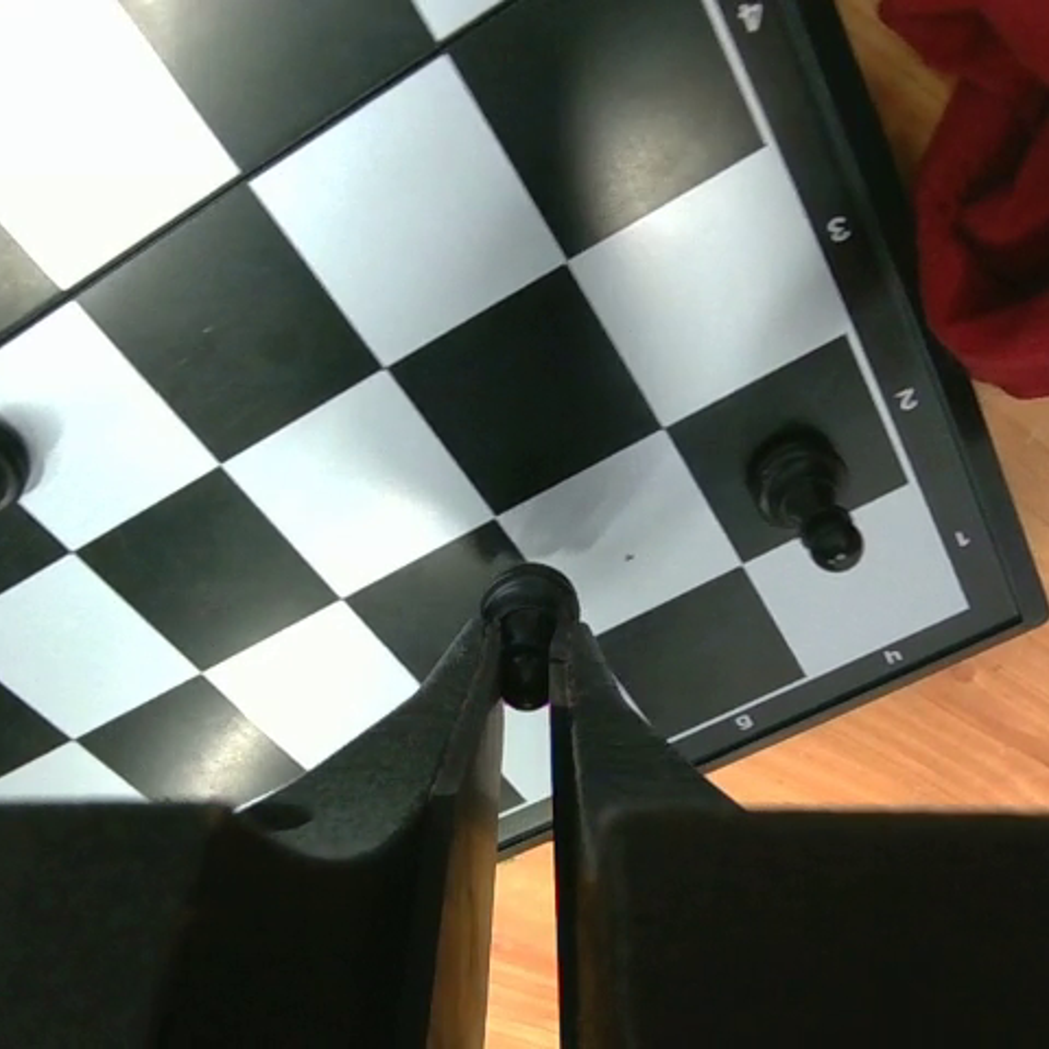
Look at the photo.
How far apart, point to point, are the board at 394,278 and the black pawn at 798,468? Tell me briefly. I'd say 6.9 centimetres.
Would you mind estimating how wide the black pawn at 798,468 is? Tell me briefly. Something like 1.3 centimetres.
